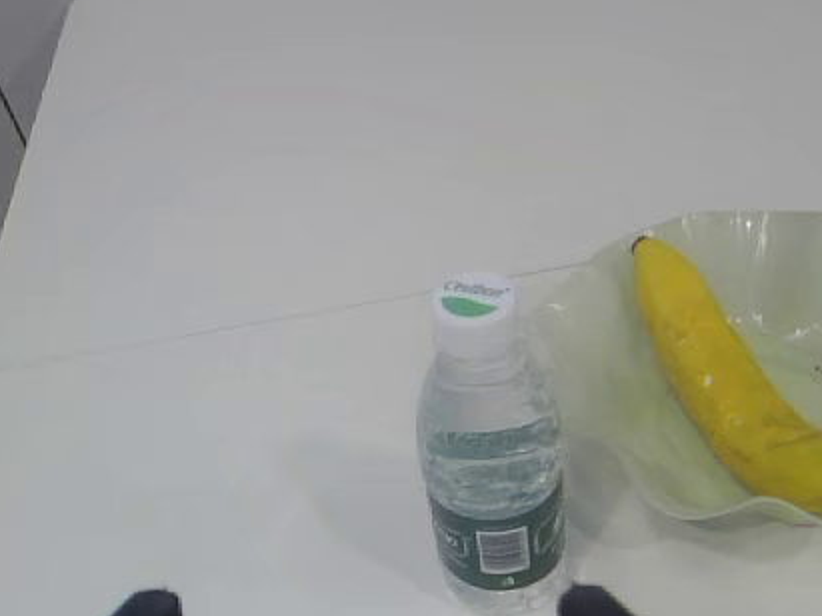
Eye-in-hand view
Q: Claim one: the bottle seen at (491, 443) is bigger than the white cap seen at (477, 311). Claim two: the white cap seen at (477, 311) is bigger than the bottle seen at (491, 443). Which claim is true, claim one or claim two?
A: claim one
Q: To make space for a caption beside the banana, away from the bottle seen at (491, 443), should the image be padded on the left or right edge?
A: right
Q: If the robot kept only the right half of the image, would the banana still be visible?
A: yes
Q: Would recording the width of the white cap seen at (477, 311) in place of the width of the bottle seen at (491, 443) underestimate or overestimate the true width of the bottle seen at (491, 443)?
A: underestimate
